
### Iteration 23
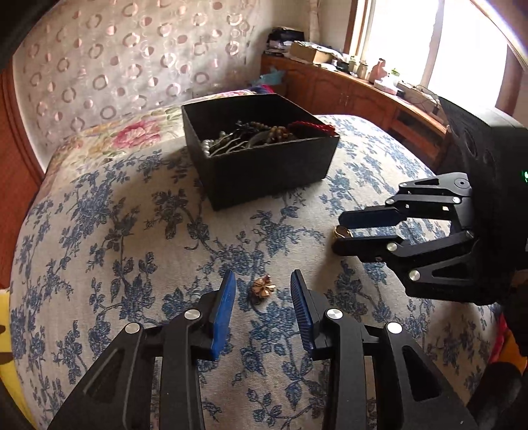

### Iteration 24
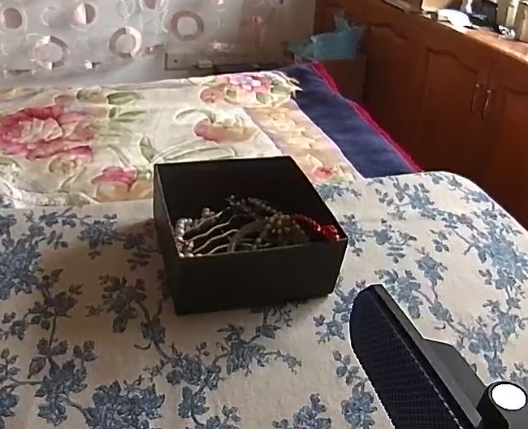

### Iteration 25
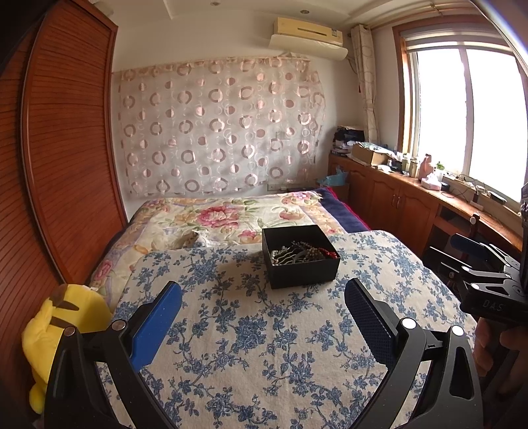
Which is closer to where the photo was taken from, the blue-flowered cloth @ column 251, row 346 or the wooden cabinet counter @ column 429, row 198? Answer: the blue-flowered cloth
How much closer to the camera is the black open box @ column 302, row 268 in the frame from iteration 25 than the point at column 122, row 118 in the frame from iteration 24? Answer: 93.0 cm
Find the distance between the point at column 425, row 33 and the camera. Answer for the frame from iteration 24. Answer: around 171.7 cm
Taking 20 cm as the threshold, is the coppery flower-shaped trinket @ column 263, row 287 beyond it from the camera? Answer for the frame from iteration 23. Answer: no
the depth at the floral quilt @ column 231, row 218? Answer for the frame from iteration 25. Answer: around 125.3 cm
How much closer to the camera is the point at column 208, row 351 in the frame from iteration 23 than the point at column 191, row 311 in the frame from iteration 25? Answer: 24.4 cm
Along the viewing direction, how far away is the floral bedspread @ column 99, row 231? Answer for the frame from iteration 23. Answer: around 14.9 cm
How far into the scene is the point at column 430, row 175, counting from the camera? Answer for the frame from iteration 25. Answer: around 114.0 cm
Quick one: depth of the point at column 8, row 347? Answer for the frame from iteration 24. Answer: around 30.5 cm
